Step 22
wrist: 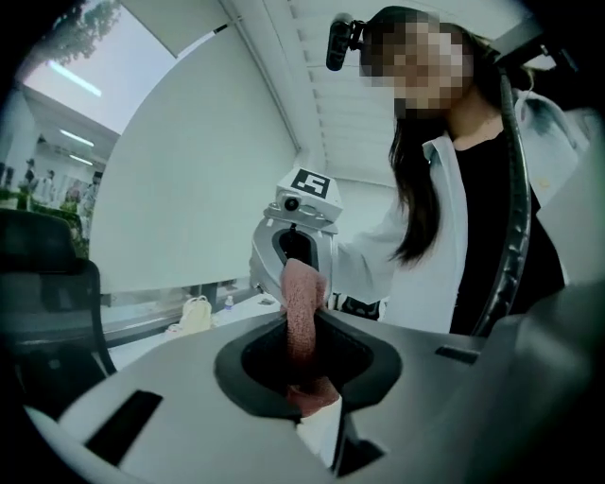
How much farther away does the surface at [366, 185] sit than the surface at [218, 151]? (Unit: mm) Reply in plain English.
The camera's distance to the surface at [366, 185] is greater than its distance to the surface at [218, 151] by 1817mm.
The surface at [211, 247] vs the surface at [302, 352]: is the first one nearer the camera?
no
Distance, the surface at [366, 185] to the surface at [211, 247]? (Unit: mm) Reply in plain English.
The distance of the surface at [366, 185] from the surface at [211, 247] is about 2797mm.
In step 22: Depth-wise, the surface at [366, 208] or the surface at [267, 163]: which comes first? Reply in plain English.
From the camera's viewpoint, the closer of the surface at [366, 208] and the surface at [267, 163] is the surface at [267, 163].
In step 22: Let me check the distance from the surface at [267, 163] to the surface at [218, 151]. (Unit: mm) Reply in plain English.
The actual distance between the surface at [267, 163] and the surface at [218, 151] is close to 580mm.
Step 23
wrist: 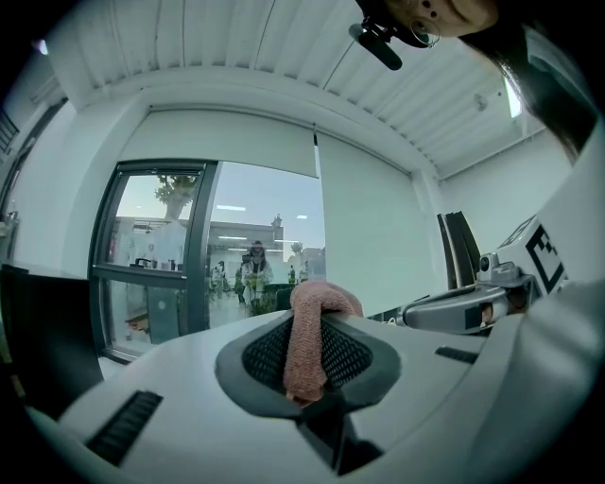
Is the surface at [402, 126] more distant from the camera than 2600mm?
no
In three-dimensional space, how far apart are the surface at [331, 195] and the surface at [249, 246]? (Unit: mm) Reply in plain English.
The direct distance between the surface at [331, 195] and the surface at [249, 246] works out to 778mm.
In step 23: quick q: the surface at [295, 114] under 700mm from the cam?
no
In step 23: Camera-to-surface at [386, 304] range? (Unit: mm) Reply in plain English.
The depth of the surface at [386, 304] is 1140mm.
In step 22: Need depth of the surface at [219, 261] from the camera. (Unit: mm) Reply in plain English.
The distance between the lens and the surface at [219, 261] is 973mm.
